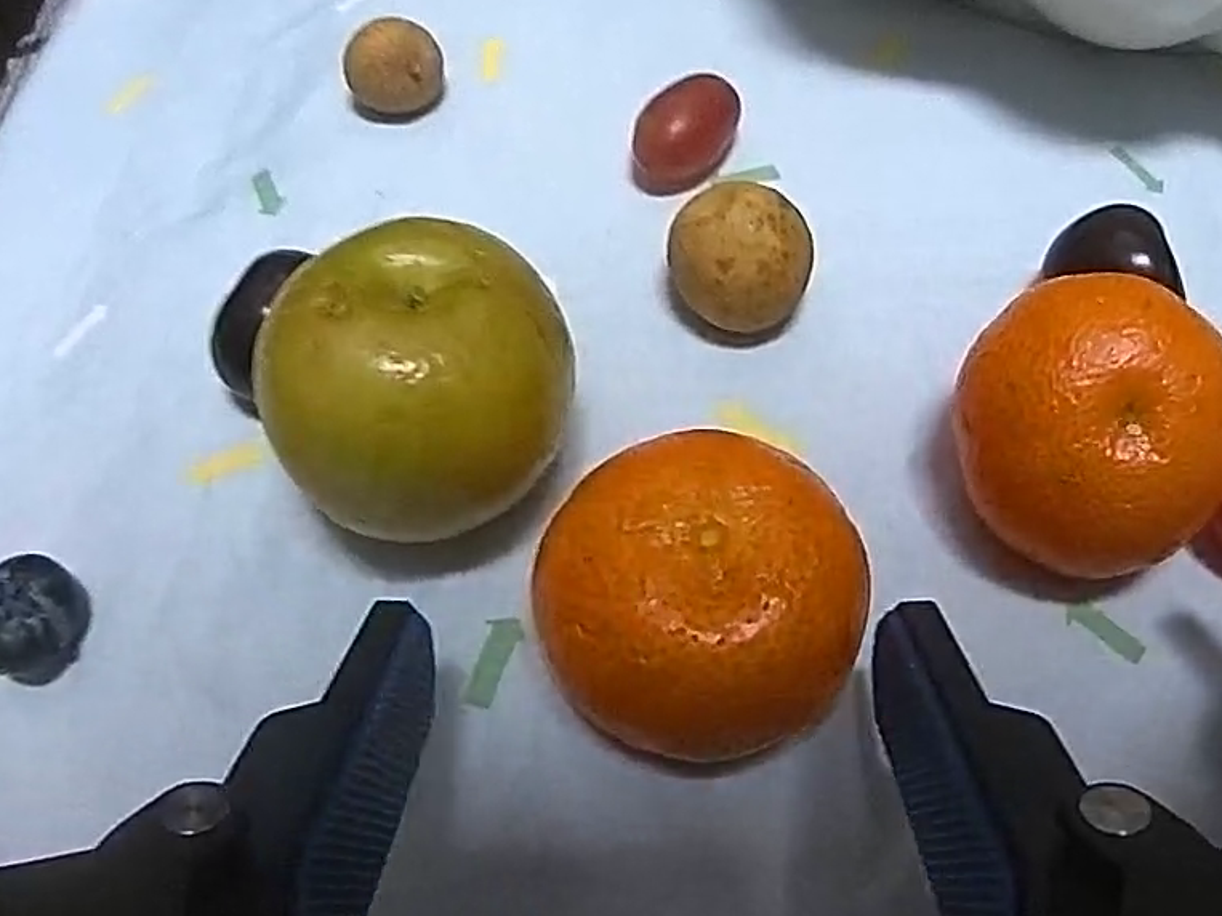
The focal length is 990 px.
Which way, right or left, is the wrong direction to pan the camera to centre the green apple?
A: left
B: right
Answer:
B
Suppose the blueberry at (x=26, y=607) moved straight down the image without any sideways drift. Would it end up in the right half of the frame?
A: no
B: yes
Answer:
A
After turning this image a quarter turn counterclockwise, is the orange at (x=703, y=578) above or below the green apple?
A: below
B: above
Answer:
B
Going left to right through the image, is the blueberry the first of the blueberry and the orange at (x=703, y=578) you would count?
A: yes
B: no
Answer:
A
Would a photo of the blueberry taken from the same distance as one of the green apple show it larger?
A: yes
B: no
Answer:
B
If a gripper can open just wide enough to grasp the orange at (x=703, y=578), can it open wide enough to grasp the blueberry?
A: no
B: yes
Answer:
B
